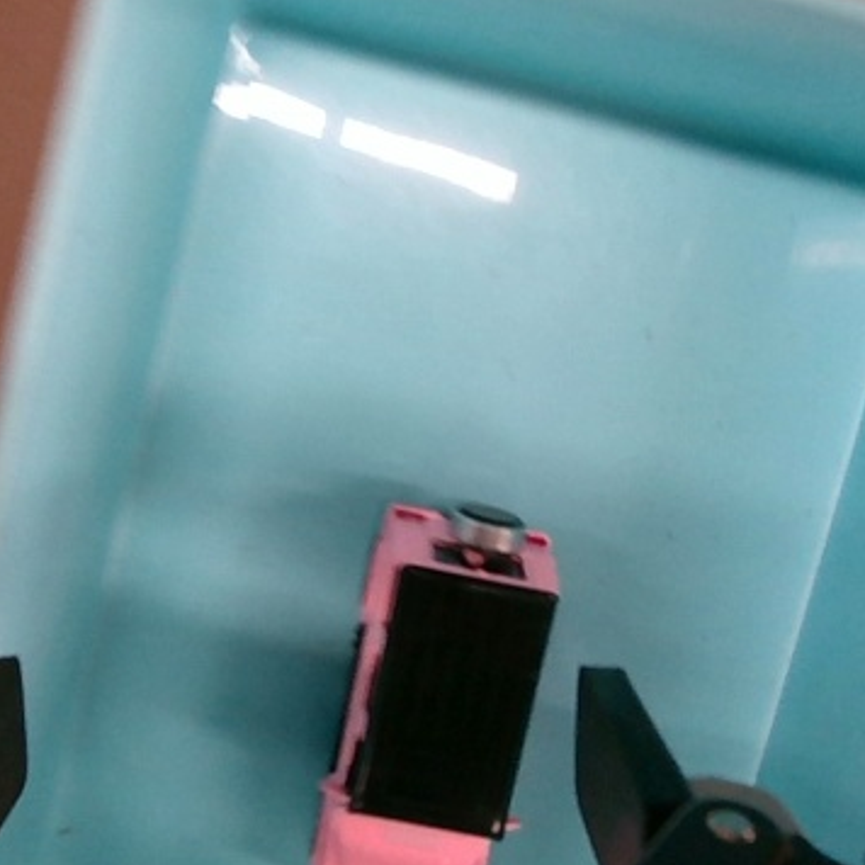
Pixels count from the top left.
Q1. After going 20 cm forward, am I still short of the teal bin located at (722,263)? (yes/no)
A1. No.

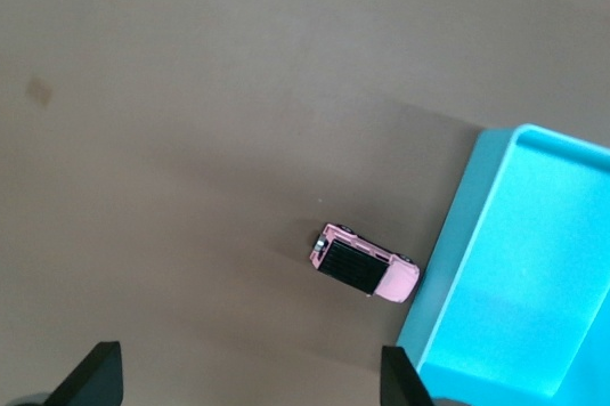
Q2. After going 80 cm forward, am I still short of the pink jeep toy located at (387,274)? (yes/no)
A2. No.

